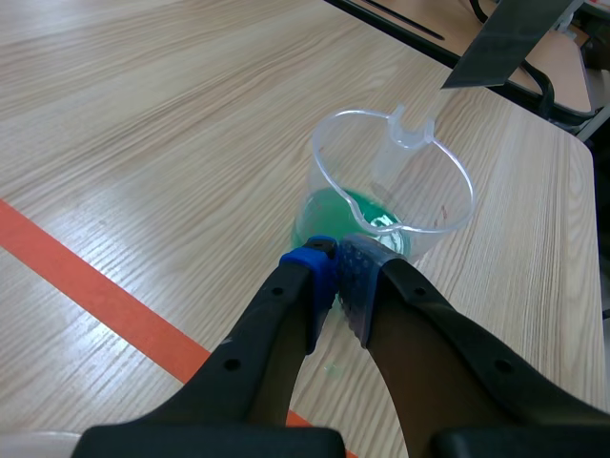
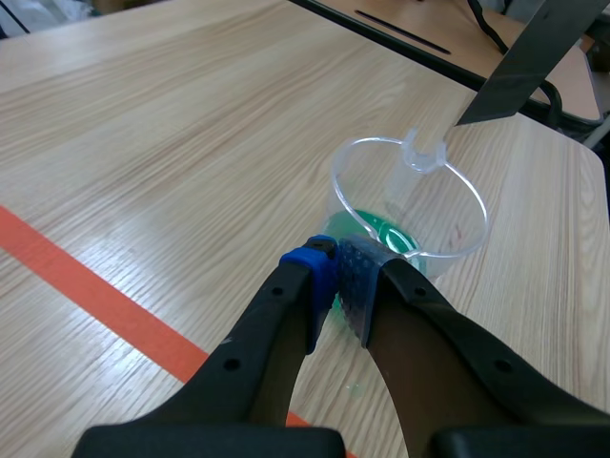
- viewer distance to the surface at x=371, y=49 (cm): 55
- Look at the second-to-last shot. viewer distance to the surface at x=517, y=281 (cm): 30
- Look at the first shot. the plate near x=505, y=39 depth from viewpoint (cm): 14
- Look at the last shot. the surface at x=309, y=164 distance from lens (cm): 34
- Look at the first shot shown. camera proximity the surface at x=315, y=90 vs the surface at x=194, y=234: surface at x=194, y=234
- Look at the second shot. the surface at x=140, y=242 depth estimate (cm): 24
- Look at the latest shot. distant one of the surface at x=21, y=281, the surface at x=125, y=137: surface at x=125, y=137
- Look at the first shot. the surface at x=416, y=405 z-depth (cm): 9
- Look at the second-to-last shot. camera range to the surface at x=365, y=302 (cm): 11
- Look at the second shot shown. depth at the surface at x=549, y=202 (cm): 40
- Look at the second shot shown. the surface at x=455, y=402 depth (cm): 7
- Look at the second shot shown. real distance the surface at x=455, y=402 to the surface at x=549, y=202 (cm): 41
